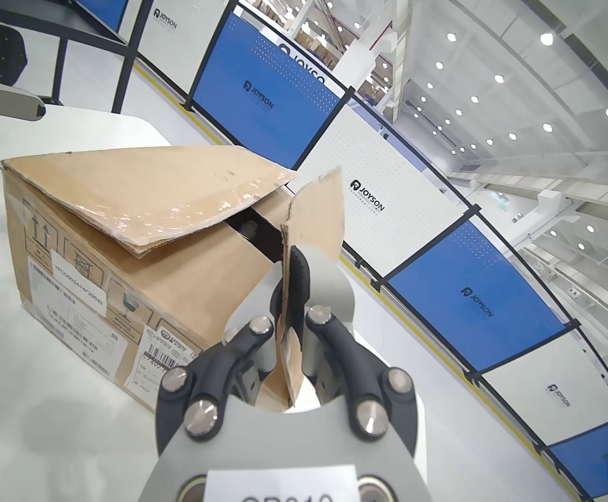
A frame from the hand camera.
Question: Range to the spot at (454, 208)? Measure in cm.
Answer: around 206.2 centimeters

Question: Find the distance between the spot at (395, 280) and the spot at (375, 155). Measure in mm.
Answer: around 1315 millimeters

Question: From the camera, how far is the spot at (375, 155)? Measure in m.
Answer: around 2.128 meters

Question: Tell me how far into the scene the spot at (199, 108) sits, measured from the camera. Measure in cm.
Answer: around 252.6 centimeters

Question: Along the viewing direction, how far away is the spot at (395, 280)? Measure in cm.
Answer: around 252.0 centimeters

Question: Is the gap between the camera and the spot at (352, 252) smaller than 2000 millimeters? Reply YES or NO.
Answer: NO

